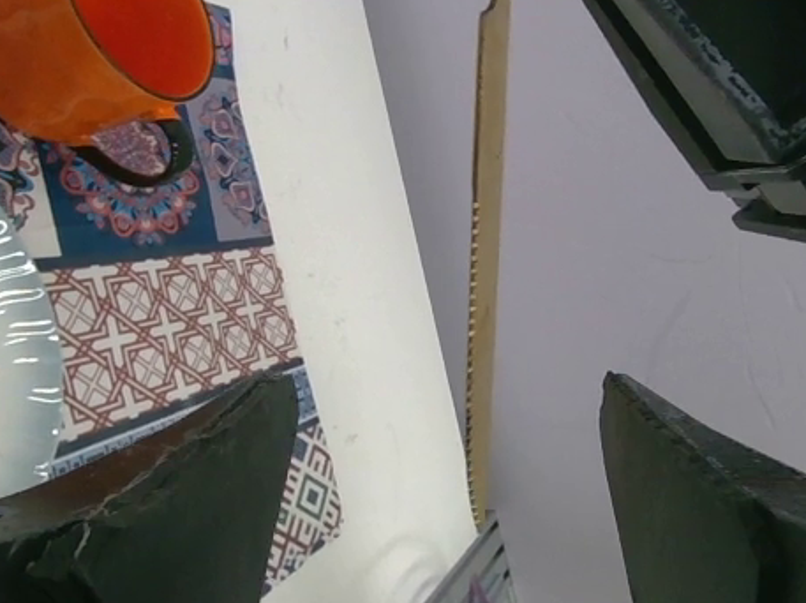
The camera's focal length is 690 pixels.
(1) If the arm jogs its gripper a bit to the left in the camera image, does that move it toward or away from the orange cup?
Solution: Toward.
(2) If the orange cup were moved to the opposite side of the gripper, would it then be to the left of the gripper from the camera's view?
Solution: No.
